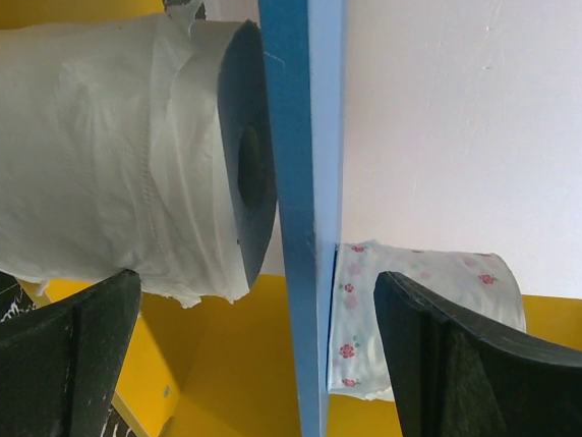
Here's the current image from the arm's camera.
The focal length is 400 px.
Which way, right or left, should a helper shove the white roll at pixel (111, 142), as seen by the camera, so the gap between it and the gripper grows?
Left.
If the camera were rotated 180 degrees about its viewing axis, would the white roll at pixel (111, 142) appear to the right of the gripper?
Yes.
